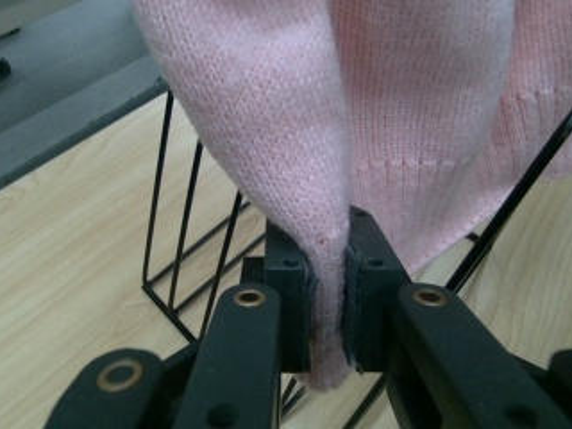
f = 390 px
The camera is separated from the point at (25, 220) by 30.7 cm.
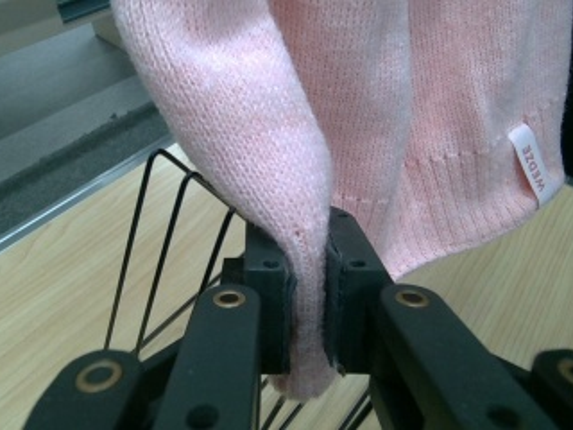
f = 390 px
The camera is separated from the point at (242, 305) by 6.8 cm.
